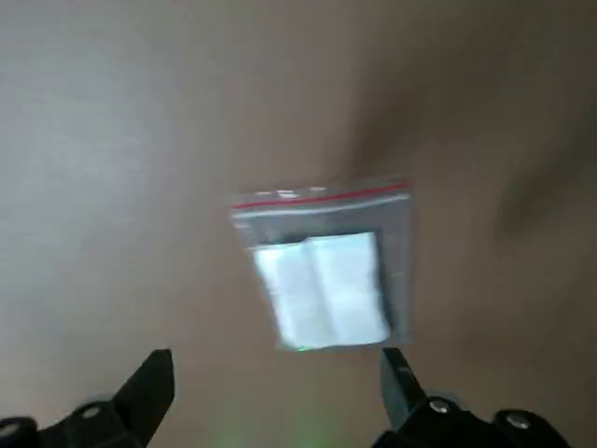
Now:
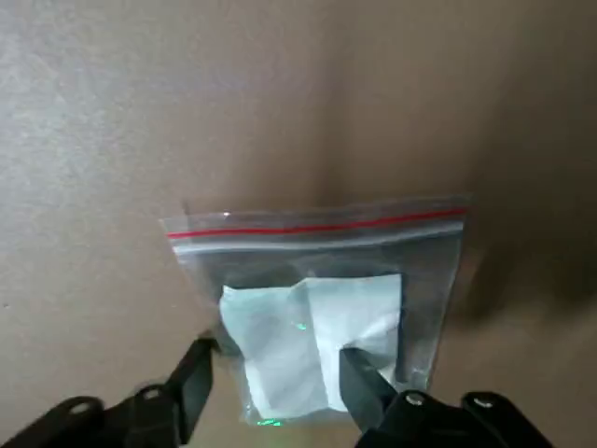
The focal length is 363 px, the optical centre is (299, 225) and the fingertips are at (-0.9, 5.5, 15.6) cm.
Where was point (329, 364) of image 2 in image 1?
[332, 302]
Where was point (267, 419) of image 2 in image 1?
[300, 347]
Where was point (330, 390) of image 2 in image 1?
[337, 326]
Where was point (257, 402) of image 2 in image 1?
[290, 332]
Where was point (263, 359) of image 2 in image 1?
[288, 297]
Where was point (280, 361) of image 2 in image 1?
[299, 299]
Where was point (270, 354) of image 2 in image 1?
[292, 293]
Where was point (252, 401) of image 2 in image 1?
[286, 331]
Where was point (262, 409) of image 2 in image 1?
[294, 338]
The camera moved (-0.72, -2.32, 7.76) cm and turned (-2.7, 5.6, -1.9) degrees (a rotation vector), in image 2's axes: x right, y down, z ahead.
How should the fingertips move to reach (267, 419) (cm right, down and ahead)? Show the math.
In image 1: (300, 347)
Lens distortion: small
Corrected for the turn = (300, 347) rotated by (2.7, -5.6, 1.9) degrees = (261, 328)
Shift in y = 328 − 419 = -91 px
Pixels from centre = 328 − 225 = 103 px
Depth = (focal length × move down − pixels from centre × move ahead) / shift = (363 × (-2.32) − 103 × 7.76) / (-91) = (-842.16 − 799.28) / (-91) = -1641.44 / (-91) = 18.0 cm
Right of the camera = (x − centre x) × depth / focal length = (267 − 299) × 18.0 / 363 = -1.6 cm
Down from the camera = (y − centre y) × depth / focal length = (419 − 225) × 18.0 / 363 = 9.6 cm
Offset = (right, down, depth) − fingertips = (-1.6, 9.6, 18.0) − (-0.9, 5.5, 15.6) = (-0.7, 4.1, 2.4) cm
Would the fingertips close on that exact spot? no
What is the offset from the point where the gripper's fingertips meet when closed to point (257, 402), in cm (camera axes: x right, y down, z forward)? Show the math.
In image 1: (290, 332)
Lens distortion: small
Corrected for the turn = (290, 332) rotated by (2.7, -5.6, 1.9) degrees = (251, 313)
Shift in y = 313 − 402 = -89 px
Pixels from centre = 313 − 225 = 88 px
Depth = (focal length × move down − pixels from centre × move ahead) / shift = (363 × (-2.32) − 88 × 7.76) / (-89) = (-842.16 − 682.88) / (-89) = -1525.04 / (-89) = 17.1 cm
Right of the camera = (x − centre x) × depth / focal length = (257 − 299) × 17.1 / 363 = -2.0 cm
Down from the camera = (y − centre y) × depth / focal length = (402 − 225) × 17.1 / 363 = 8.3 cm
Offset = (right, down, depth) − fingertips = (-2.0, 8.3, 17.1) − (-0.9, 5.5, 15.6) = (-1.1, 2.8, 1.5) cm
Would the fingertips close on that exact spot? no
